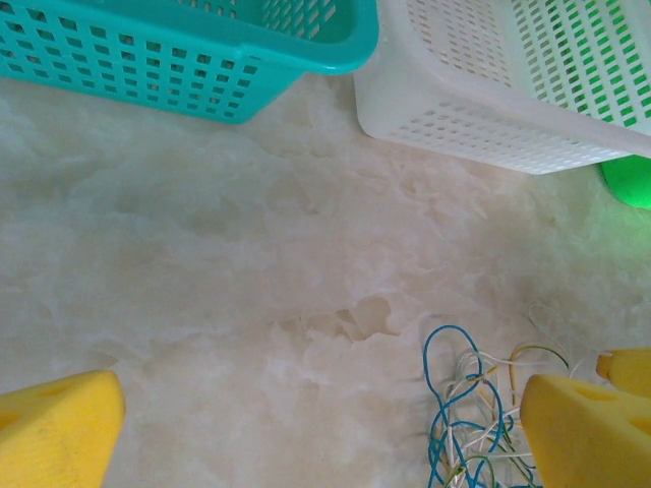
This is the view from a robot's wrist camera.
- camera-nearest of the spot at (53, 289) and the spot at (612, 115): spot at (53, 289)
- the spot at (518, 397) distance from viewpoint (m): 0.280
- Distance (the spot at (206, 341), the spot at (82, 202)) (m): 0.097
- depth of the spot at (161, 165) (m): 0.231
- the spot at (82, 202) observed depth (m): 0.208
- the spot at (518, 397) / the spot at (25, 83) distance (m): 0.364
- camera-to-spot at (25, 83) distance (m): 0.216
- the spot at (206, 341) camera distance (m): 0.211
